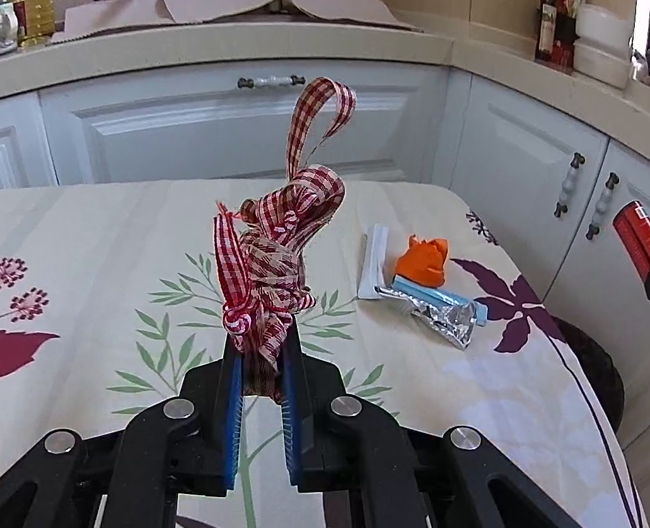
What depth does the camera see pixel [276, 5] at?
around 0.591 m
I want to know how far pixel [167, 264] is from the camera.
around 0.321 m
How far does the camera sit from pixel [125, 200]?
around 0.401 m
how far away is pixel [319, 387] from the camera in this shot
around 0.090 m
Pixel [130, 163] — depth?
around 0.587 m
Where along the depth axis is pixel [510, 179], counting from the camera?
around 0.695 m
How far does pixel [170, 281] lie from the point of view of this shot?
around 0.304 m
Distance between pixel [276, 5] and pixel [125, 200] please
around 0.471 m
